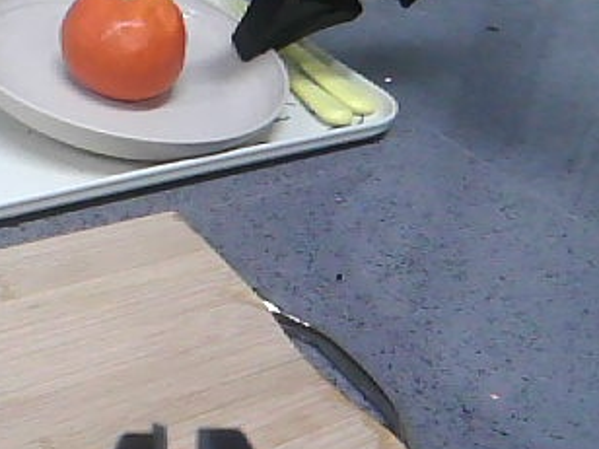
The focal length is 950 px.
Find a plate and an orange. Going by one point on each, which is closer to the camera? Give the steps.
Plate: pixel (224, 102), depth ≈ 58.3 cm
Orange: pixel (125, 34), depth ≈ 52.0 cm
Compare the depths: 52.0 < 58.3
Closer to the camera: orange
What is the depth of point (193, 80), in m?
0.602
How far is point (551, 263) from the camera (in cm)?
47.9
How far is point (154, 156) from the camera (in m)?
0.502
